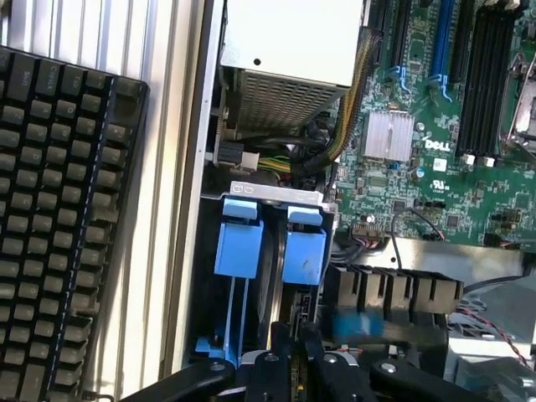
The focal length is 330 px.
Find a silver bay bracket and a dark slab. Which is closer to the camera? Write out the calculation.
Silver bay bracket: pixel (273, 194), depth: about 16.5 cm
Dark slab: pixel (270, 267), depth: about 19.0 cm
Depths: 16.5 < 19.0
Closer: silver bay bracket
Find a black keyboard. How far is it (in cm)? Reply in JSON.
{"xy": [58, 227], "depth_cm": 27.7}
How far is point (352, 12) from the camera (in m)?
0.15
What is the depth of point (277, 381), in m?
0.09
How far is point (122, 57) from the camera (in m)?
0.30
